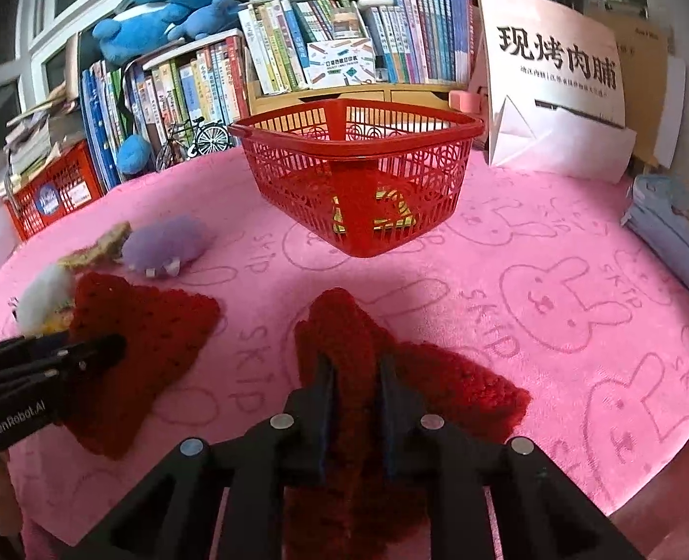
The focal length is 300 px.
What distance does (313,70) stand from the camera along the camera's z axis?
1.416 ft

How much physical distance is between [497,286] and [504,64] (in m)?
0.305

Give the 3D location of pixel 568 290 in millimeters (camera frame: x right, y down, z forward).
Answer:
(151, 6, 160)

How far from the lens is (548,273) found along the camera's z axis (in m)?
0.175

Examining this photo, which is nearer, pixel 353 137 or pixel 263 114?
pixel 263 114

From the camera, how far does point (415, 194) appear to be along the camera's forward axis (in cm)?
18.6

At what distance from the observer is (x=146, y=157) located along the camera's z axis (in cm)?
45.8

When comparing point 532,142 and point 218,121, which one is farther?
point 218,121

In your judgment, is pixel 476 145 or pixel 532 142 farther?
pixel 476 145

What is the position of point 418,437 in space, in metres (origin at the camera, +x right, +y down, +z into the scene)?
(0.020, 0.043, 0.071)

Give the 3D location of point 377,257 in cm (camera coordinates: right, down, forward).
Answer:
(2.2, -1.5, 20.2)

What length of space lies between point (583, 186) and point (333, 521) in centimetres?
44.7

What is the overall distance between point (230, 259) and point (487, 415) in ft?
0.653

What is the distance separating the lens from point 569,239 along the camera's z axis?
0.203 meters

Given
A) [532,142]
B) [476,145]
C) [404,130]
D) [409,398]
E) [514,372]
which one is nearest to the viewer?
[409,398]

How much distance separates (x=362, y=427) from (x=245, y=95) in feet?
1.787

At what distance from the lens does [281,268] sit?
20.3 cm

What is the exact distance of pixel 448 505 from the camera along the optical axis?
0.046 meters

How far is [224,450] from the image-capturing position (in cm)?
6.7

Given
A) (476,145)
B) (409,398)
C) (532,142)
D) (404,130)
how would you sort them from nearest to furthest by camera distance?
(409,398), (404,130), (532,142), (476,145)

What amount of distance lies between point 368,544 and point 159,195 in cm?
45.7

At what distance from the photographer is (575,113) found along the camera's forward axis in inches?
9.51

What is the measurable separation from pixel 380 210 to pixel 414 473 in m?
0.146
